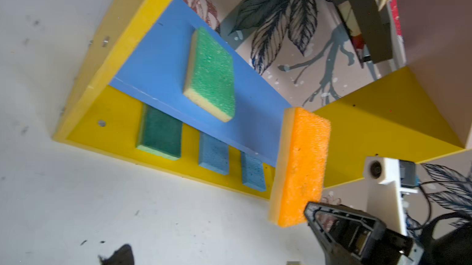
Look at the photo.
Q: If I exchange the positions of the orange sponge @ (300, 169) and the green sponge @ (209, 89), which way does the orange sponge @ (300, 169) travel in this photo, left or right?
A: Left.
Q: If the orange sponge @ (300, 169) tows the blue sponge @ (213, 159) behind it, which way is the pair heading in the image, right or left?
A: Right.
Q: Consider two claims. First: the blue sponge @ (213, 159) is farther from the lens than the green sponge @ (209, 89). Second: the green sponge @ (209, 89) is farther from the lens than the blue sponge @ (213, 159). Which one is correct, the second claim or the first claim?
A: The first claim.
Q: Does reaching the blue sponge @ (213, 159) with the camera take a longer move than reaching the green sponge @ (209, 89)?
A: Yes.
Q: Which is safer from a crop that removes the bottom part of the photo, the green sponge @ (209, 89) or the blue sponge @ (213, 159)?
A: The green sponge.
